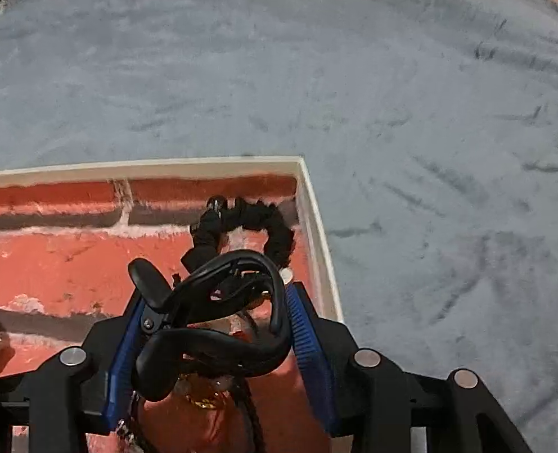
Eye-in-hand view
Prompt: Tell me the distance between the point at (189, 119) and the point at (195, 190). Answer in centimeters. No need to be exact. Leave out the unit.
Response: 11

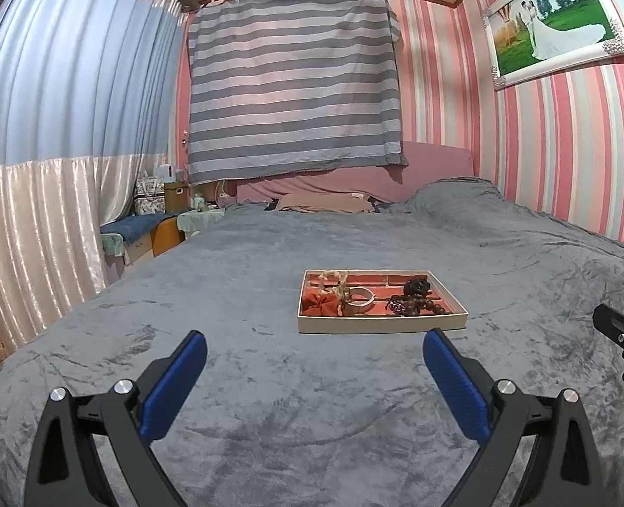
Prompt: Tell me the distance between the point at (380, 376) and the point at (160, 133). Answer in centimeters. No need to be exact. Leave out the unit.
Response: 262

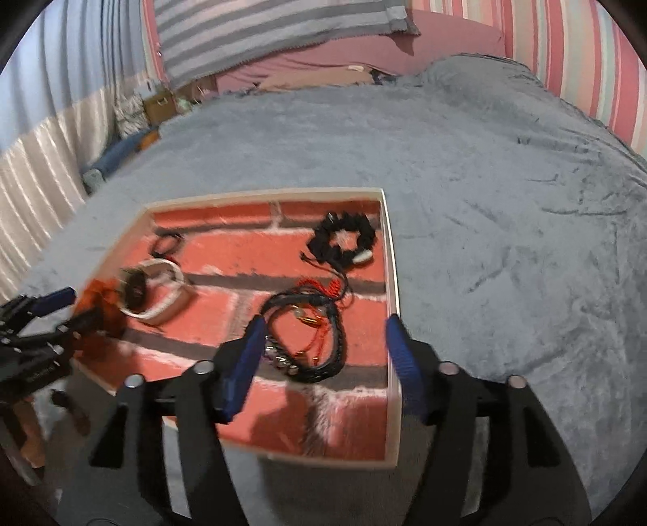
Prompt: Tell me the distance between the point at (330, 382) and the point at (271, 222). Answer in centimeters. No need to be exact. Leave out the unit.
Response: 19

